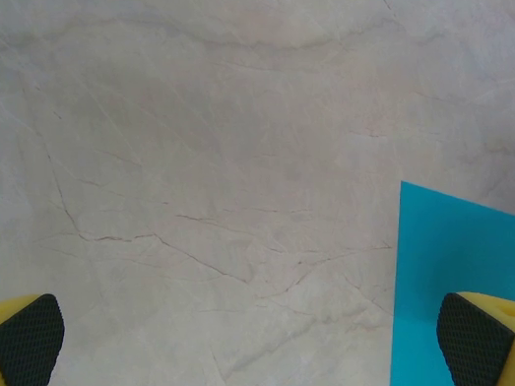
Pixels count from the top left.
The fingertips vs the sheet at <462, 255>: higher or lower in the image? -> lower
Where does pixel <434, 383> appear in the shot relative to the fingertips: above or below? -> below
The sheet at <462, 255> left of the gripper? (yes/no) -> no
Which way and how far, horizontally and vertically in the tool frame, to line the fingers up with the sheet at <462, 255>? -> 17.3cm to the right / 12.5cm down
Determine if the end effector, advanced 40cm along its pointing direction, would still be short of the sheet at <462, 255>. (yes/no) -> no
